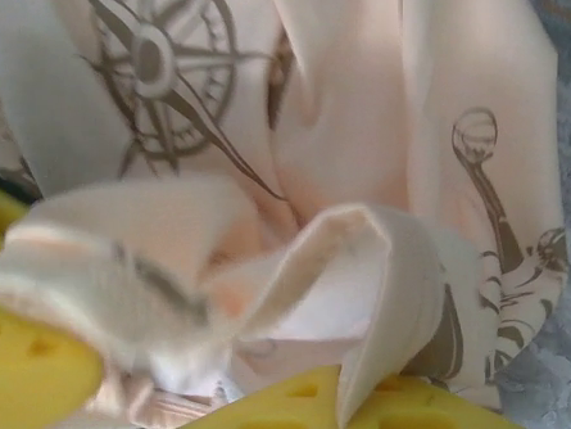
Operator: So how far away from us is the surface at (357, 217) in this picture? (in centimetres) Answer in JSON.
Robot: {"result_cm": 8.5}
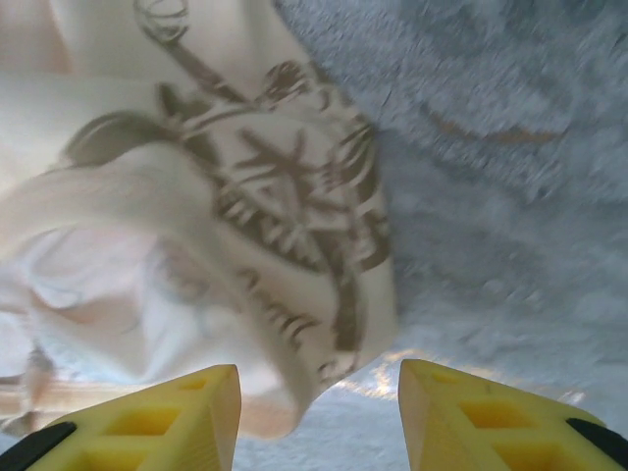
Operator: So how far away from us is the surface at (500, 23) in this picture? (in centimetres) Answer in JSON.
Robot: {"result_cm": 10.6}
